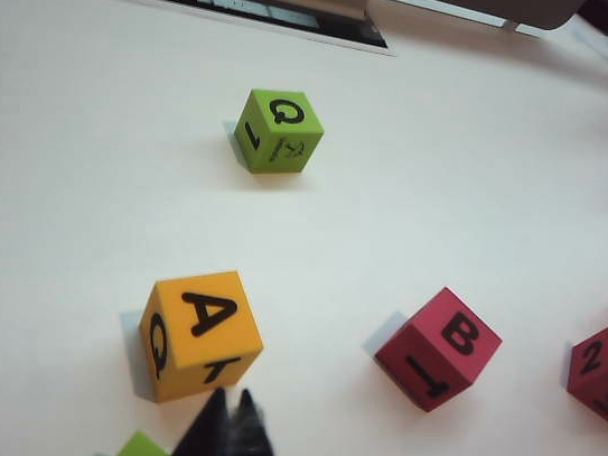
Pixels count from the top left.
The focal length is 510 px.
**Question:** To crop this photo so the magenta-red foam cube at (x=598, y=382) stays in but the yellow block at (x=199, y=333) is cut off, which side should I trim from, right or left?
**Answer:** left

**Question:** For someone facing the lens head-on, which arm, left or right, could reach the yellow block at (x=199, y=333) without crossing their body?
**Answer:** right

